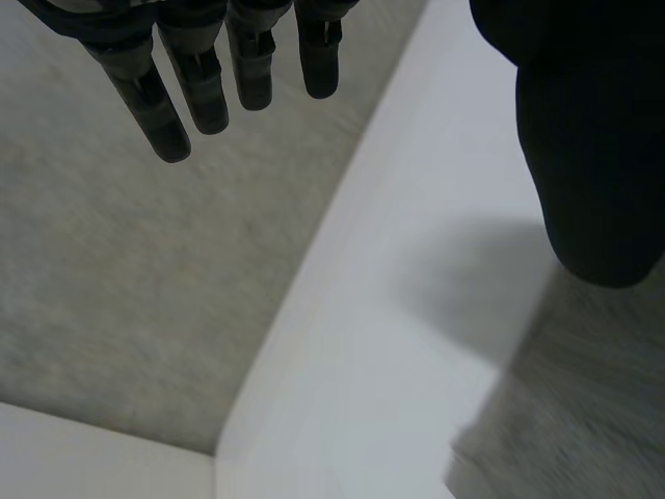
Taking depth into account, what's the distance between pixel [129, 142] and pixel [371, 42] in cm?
38.6 centimeters
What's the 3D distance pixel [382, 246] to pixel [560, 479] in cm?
25.7 centimeters
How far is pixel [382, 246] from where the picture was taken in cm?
39.7 centimeters
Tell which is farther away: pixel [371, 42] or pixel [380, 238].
pixel [371, 42]
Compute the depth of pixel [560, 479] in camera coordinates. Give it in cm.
16.3 centimeters
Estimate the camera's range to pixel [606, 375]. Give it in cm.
16.5 centimeters
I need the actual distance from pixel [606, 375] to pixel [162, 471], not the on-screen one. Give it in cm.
59.0 centimeters
